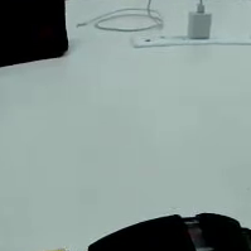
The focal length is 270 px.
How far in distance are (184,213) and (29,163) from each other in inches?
5.64

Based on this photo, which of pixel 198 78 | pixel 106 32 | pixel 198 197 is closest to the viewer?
pixel 198 197

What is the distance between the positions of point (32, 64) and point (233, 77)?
0.316 m

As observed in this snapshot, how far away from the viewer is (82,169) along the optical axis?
0.226 m

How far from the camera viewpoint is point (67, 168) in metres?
0.229

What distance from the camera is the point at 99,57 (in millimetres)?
424

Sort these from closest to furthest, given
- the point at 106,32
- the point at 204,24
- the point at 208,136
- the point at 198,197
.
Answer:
the point at 198,197, the point at 208,136, the point at 204,24, the point at 106,32

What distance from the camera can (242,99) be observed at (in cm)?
30.6

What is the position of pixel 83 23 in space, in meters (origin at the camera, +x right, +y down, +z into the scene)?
(-0.108, -0.241, 0.608)

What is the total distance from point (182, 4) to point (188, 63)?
495 mm

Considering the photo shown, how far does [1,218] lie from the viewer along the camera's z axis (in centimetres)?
18.7

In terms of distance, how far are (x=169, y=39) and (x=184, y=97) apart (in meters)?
0.212

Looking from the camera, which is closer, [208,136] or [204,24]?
[208,136]

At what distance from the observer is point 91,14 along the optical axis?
0.685 m

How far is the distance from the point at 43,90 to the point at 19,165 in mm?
138

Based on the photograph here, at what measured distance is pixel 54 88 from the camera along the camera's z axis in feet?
1.132

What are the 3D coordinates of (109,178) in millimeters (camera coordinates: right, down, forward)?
(-14, 43, 217)

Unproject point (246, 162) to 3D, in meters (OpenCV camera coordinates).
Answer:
(0.106, 0.033, 0.219)

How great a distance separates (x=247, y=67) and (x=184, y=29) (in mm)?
210

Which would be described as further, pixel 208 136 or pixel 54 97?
pixel 54 97

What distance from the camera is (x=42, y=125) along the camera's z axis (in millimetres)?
281

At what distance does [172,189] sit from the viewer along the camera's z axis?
20.3 centimetres

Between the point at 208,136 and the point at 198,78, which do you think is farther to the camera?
the point at 198,78
